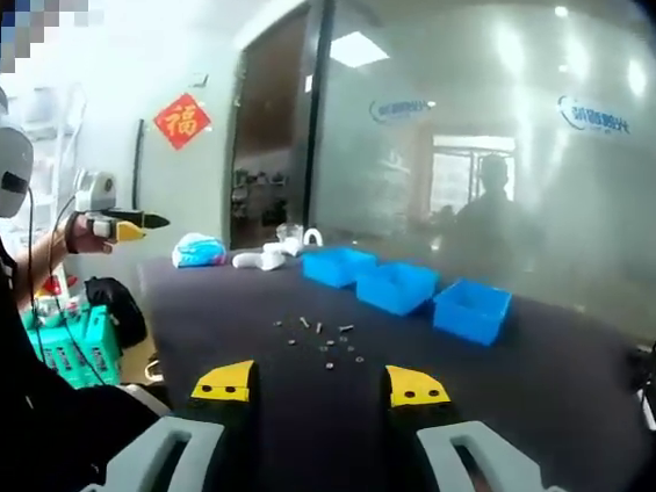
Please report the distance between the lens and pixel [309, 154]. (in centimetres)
~99.6cm
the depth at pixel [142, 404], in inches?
~9.9in
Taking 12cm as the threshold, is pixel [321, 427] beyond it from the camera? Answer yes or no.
yes
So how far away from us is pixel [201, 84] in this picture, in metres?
~1.360m
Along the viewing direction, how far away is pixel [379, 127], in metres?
~0.780m
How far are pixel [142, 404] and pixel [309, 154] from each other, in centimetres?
~101.1cm
